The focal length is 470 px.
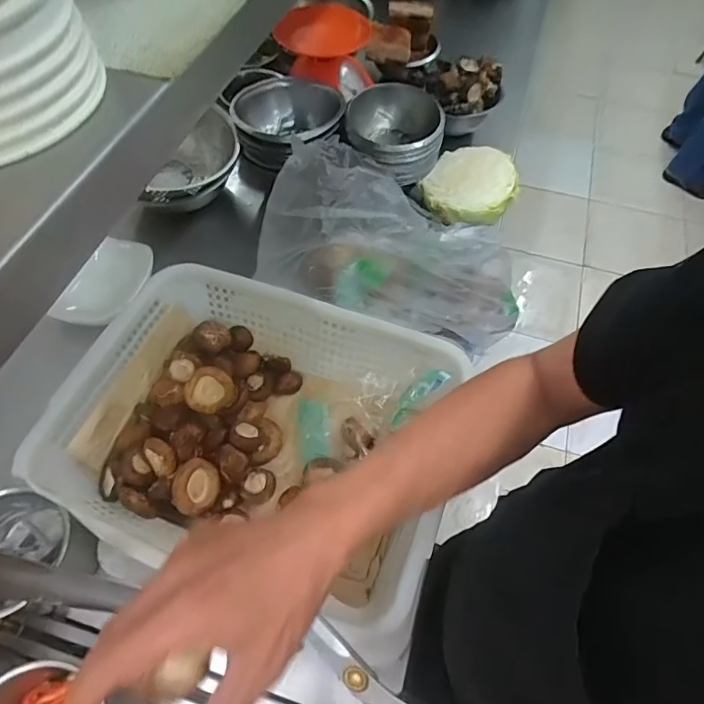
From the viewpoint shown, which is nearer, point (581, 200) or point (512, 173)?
point (512, 173)

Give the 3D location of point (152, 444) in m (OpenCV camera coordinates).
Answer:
(-0.210, 0.098, 0.501)

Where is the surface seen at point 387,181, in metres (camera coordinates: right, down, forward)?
(0.043, -0.204, 0.567)

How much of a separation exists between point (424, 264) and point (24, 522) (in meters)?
0.541

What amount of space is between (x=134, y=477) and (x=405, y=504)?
33.2 centimetres

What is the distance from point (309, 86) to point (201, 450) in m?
0.610

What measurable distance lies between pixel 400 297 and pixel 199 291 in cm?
25.2

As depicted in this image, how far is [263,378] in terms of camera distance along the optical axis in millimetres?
584

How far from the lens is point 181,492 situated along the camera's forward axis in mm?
481

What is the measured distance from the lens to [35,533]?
0.512 m

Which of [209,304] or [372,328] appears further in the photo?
[209,304]

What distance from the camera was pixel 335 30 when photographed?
0.884 m

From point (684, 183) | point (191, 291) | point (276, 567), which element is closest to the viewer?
point (276, 567)

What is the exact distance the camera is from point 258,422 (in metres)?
0.557

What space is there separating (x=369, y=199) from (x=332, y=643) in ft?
1.439

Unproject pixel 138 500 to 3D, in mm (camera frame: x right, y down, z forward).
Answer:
(-220, 154, 490)

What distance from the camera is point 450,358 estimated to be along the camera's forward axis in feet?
1.705

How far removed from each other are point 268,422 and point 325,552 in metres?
0.320

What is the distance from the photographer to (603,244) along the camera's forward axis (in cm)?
182.3

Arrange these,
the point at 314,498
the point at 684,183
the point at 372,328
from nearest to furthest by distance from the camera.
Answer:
the point at 314,498 → the point at 372,328 → the point at 684,183

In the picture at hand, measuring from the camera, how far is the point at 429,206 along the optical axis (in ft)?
2.444

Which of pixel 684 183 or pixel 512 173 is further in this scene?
pixel 684 183

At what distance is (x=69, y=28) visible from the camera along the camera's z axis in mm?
259
